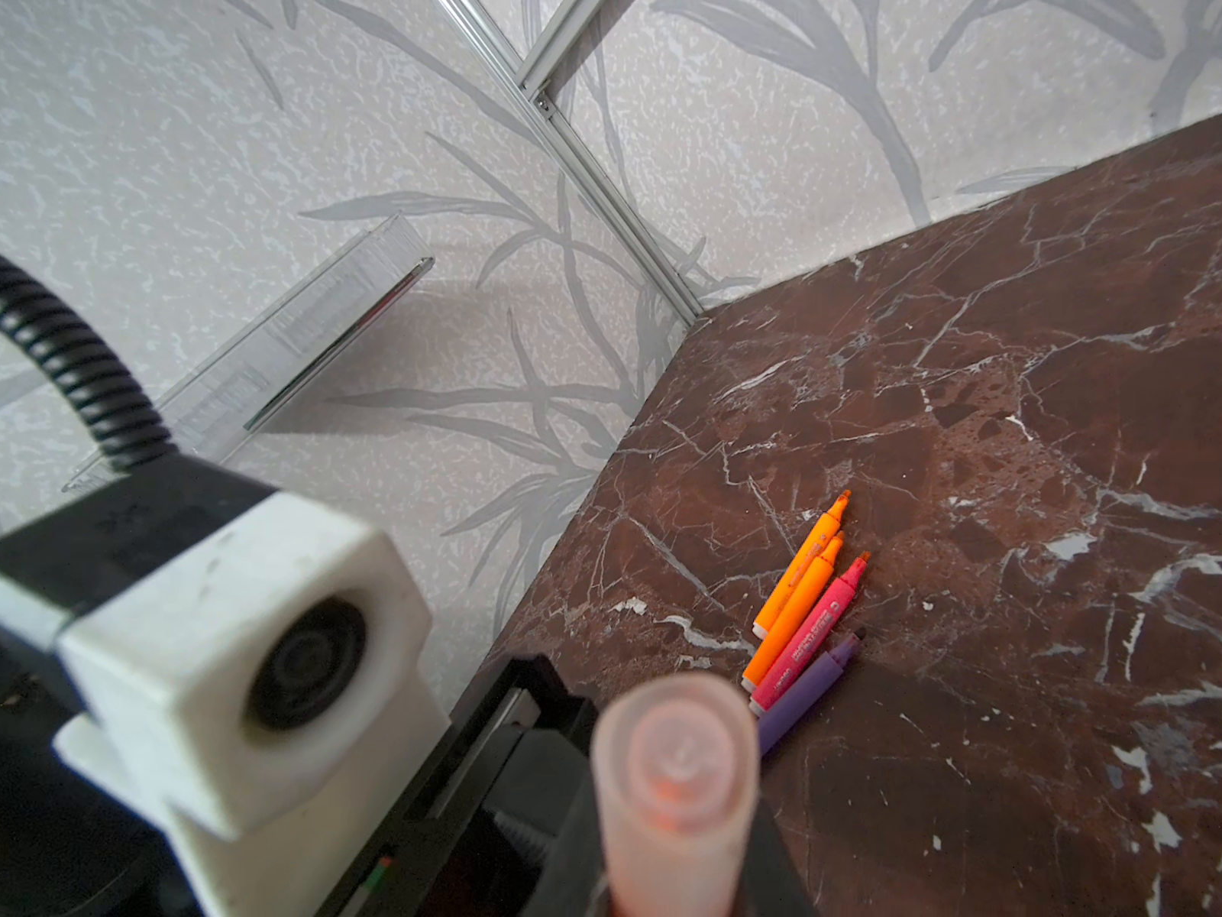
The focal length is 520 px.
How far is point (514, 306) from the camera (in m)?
0.726
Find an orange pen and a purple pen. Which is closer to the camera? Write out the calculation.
Orange pen: pixel (831, 520), depth ≈ 38.2 cm
Purple pen: pixel (785, 711), depth ≈ 31.3 cm
Depths: 31.3 < 38.2
Answer: purple pen
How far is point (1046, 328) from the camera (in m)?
0.375
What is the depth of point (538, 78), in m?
0.686
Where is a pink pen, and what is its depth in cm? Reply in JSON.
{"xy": [842, 590], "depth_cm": 33.8}
